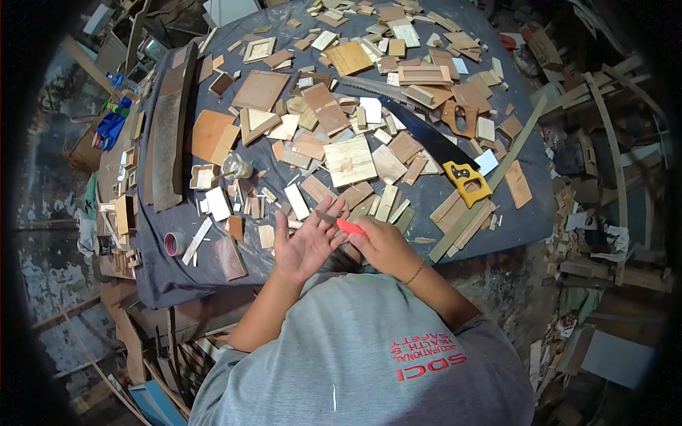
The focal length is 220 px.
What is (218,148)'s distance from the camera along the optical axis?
58.4 cm

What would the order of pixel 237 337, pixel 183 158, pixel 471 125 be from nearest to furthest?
1. pixel 237 337
2. pixel 471 125
3. pixel 183 158

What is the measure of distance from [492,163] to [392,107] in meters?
0.349

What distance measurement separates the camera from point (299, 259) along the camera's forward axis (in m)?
0.361

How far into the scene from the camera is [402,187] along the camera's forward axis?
583mm

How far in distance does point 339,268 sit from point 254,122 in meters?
0.506

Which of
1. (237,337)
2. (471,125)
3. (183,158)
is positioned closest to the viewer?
(237,337)

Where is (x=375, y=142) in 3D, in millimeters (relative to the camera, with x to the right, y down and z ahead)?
(78, -211, 582)

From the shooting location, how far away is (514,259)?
4.152 feet

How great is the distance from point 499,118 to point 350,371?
2.657 ft

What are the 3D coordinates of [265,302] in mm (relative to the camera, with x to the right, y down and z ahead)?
(-147, 151, 353)

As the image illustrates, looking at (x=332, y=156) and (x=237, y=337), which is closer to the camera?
(x=237, y=337)

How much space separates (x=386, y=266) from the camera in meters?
0.360

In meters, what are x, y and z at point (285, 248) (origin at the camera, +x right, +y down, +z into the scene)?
(-0.102, 0.050, 0.349)

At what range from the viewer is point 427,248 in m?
0.579

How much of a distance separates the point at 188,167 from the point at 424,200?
786 millimetres

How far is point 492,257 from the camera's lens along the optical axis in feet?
4.246

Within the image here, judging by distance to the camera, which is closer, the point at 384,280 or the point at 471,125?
the point at 384,280

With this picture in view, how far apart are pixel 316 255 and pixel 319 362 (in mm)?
204

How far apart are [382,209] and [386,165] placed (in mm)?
121

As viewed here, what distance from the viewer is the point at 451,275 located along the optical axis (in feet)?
4.246

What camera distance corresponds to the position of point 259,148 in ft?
1.976

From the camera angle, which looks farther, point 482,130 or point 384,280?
point 482,130
